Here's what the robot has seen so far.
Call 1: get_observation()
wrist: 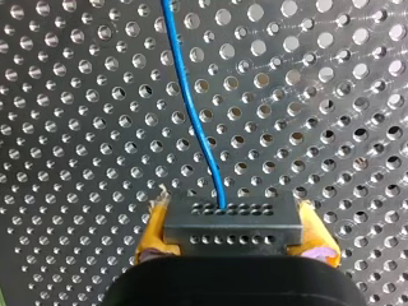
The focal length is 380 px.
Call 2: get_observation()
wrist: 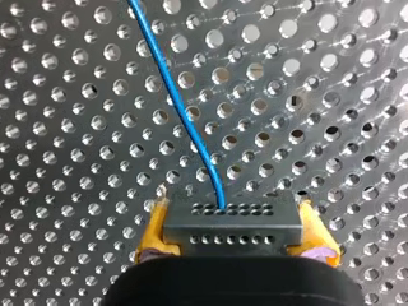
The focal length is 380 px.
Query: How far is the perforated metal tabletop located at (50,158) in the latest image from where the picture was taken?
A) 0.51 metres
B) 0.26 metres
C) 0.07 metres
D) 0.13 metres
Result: B
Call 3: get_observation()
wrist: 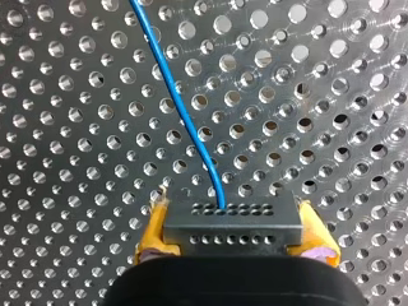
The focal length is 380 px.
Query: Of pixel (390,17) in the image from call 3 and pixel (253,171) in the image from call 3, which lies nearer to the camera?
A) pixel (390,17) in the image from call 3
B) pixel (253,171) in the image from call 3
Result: A
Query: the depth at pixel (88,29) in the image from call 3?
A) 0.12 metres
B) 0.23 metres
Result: B
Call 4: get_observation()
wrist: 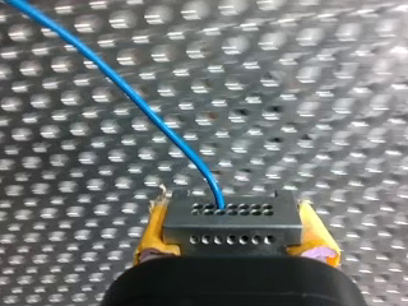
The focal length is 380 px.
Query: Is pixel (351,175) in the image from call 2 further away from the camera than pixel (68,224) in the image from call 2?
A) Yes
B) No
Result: B
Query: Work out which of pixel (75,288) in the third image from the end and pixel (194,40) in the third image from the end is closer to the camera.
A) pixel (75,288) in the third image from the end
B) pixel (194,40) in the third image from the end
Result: B
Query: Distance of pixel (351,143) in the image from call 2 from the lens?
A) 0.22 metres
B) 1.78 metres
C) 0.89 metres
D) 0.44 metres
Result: A
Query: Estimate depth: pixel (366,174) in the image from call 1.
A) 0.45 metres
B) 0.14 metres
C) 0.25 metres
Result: C
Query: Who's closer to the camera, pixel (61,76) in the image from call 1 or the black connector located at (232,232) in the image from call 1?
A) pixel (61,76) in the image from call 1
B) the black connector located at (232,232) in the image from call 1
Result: B
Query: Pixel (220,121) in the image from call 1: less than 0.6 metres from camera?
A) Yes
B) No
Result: A
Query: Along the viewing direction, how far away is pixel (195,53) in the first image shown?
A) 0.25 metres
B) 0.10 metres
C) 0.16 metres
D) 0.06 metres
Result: A
